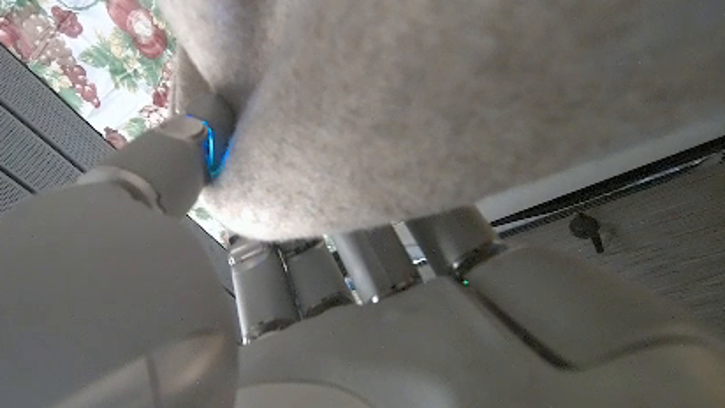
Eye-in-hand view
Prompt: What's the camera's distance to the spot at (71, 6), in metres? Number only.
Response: 0.500

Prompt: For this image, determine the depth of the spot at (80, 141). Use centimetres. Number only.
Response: 133.0

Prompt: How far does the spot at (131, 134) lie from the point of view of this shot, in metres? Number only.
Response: 0.635

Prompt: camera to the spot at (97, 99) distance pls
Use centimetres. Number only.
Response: 59.2

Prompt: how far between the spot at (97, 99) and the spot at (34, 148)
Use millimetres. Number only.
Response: 906

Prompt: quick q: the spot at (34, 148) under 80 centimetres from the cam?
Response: no

